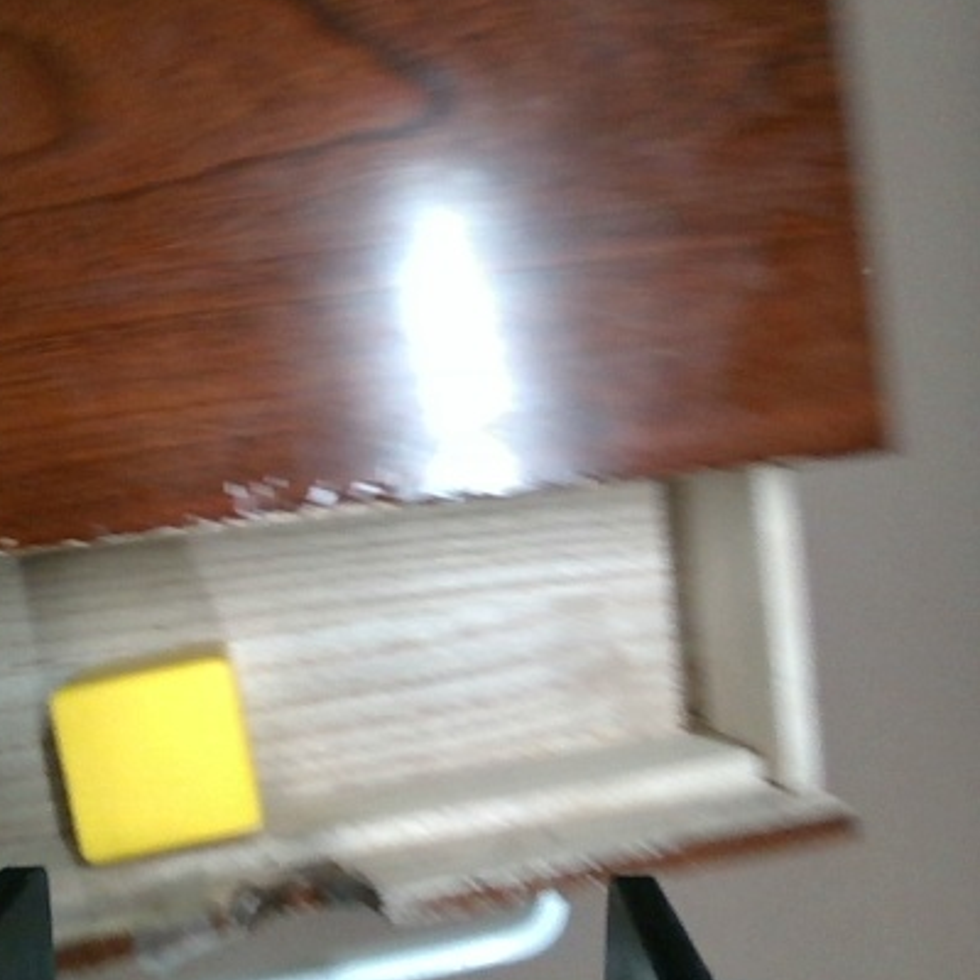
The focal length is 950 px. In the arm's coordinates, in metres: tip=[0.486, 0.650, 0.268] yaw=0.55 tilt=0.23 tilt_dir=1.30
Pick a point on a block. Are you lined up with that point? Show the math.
Block: pixel (158, 758)
Spot straight below the gripper: (288, 752)
Offset right in the image ≈ -0.039 m
Offset up in the image ≈ 0.007 m
Image right, in the arm's axes = (cos(yaw), sin(yaw)) = (cos(0.55), sin(0.55)) = (0.853, 0.523)
Image up, in the arm's axes = (-sin(yaw), cos(yaw)) = (-0.523, 0.853)
Move = offset right × image right + offset up × image up = -0.039 × (0.853, 0.523) + 0.007 × (-0.523, 0.853) = (-0.037, -0.014) m
Target = tip + move = (0.486, 0.650) + (-0.037, -0.014) = (0.449, 0.636) m
Length of the move = √((-0.037)² + (-0.014)²) = 0.040 m
Lined up (within 0.02 m)? 0.040 ≥ 0.02, so no
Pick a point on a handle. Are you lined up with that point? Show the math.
Handle: pixel (349, 971)
Spot straight below the gripper: (288, 752)
Offset right in the image ≈ 0.017 m
Offset up in the image ≈ -0.063 m
Image right, in the arm's axes = (cos(yaw), sin(yaw)) = (cos(0.55), sin(0.55)) = (0.853, 0.523)
Image up, in the arm's axes = (-sin(yaw), cos(yaw)) = (-0.523, 0.853)
Move = offset right × image right + offset up × image up = 0.017 × (0.853, 0.523) + (-0.063) × (-0.523, 0.853) = (0.047, -0.045) m
Target = tip + move = (0.486, 0.650) + (0.047, -0.045) = (0.533, 0.605) m
Length of the move = √(0.047² + (-0.045)²) = 0.065 m
Lined up (within 0.02 m)? 0.065 ≥ 0.02, so no
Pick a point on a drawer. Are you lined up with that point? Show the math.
Drawer: pixel (444, 623)
Spot straight below the gripper: (288, 752)
Offset right in the image ≈ 0.053 m
Offset up in the image ≈ 0.042 m
Image right, in the arm's axes = (cos(yaw), sin(yaw)) = (cos(0.55), sin(0.55)) = (0.853, 0.523)
Image up, in the arm's axes = (-sin(yaw), cos(yaw)) = (-0.523, 0.853)
Move = offset right × image right + offset up × image up = 0.053 × (0.853, 0.523) + 0.042 × (-0.523, 0.853) = (0.023, 0.064) m
Target = tip + move = (0.486, 0.650) + (0.023, 0.064) = (0.509, 0.714) m
Length of the move = √(0.023² + 0.064²) = 0.068 m
Lined up (within 0.02 m)? 0.068 ≥ 0.02, so no
